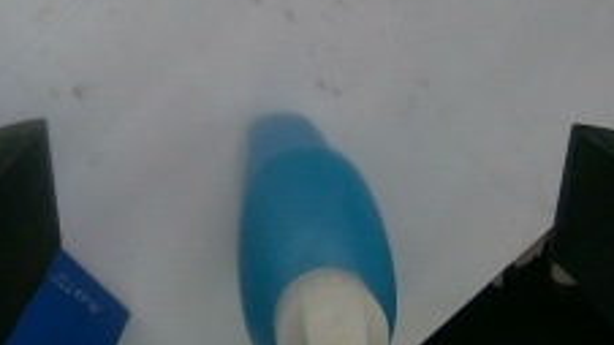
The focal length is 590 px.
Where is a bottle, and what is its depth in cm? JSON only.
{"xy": [319, 281], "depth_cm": 17.2}
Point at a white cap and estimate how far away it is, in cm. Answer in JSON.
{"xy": [330, 316], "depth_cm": 16.3}
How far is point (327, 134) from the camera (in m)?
0.353
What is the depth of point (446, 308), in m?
0.366
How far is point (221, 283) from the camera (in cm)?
36.1
